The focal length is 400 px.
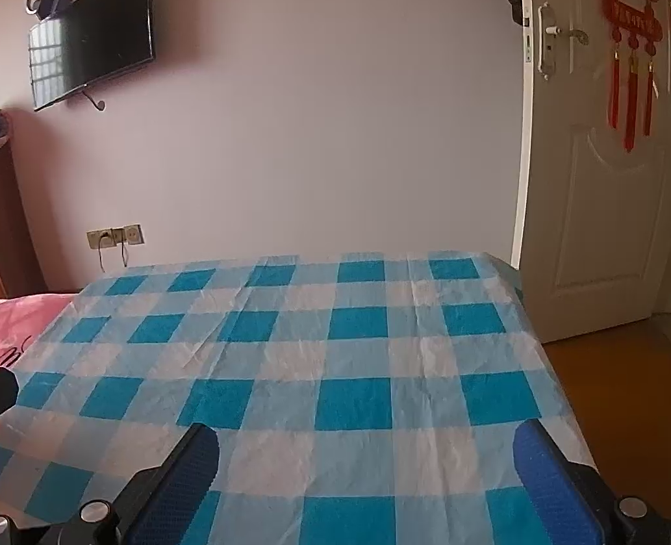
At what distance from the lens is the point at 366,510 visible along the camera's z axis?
0.207 meters

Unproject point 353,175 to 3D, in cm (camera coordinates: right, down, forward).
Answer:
(6.3, -36.1, 144.9)

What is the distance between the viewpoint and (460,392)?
0.289 metres

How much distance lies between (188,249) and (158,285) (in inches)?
48.55

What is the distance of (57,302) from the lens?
74.0cm

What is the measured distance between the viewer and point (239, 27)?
1.243 metres

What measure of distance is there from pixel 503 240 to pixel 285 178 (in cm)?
87.4

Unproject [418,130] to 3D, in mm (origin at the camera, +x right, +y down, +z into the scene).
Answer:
(285, -510, 1343)

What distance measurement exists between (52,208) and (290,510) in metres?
2.096

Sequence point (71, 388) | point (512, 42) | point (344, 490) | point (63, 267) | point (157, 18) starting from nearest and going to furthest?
1. point (344, 490)
2. point (71, 388)
3. point (512, 42)
4. point (157, 18)
5. point (63, 267)

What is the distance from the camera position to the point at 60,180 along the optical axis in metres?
1.589

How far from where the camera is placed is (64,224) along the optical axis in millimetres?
1692

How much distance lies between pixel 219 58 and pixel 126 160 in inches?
23.38

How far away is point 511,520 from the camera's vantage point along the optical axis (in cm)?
18.4

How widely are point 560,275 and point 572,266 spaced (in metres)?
0.054

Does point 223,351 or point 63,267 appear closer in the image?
point 223,351

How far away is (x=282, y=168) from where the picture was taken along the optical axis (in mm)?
1470

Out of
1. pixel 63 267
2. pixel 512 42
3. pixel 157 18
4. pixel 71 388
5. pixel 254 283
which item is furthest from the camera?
pixel 63 267

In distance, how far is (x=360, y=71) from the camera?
4.190ft

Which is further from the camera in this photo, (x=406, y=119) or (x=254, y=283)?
(x=406, y=119)

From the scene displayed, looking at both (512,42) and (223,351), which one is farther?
(512,42)

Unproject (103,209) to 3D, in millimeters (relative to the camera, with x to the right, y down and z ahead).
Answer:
(-1086, -320, 1635)

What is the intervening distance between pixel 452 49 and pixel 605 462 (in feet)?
4.549
